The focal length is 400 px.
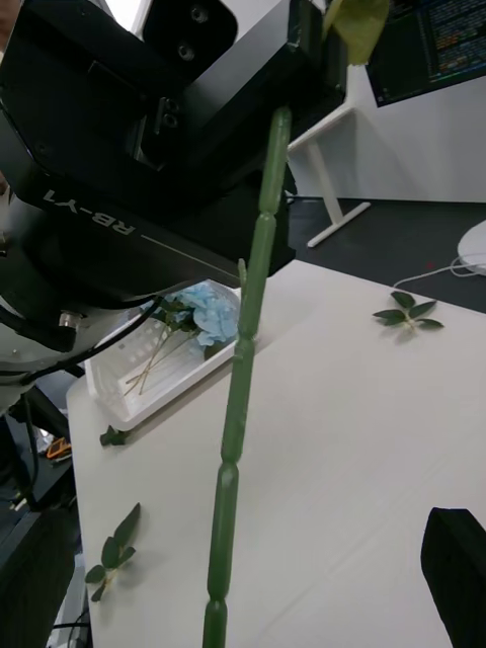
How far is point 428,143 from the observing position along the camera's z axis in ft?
7.396

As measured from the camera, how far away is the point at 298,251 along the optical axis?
2.892m

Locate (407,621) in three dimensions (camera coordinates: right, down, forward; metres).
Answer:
(0.160, 0.280, 0.372)

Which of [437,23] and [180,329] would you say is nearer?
[180,329]

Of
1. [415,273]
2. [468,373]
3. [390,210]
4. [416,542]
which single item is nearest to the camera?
[416,542]

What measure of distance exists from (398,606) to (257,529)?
0.615ft

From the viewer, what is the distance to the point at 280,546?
48.5cm

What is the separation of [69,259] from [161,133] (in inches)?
2.61

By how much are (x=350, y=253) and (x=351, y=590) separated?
2.329m

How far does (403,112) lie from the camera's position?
2254 mm

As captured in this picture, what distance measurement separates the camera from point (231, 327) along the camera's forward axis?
883 mm

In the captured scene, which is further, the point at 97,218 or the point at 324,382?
the point at 324,382

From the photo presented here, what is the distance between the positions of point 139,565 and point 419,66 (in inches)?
77.74

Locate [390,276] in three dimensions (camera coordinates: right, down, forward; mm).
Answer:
(821, -262, 2143)

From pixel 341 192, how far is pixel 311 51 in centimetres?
334.1

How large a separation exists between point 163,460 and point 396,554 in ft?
1.372

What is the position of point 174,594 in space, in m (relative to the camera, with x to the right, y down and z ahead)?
(-0.080, 0.341, 0.499)

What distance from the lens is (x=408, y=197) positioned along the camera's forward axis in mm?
2649

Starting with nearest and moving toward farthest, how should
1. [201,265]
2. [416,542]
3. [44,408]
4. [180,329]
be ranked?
[201,265] < [416,542] < [180,329] < [44,408]

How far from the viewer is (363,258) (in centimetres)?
240.5

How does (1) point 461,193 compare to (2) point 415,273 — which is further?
(1) point 461,193

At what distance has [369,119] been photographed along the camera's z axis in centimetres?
248.3

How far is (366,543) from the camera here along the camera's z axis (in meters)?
0.442
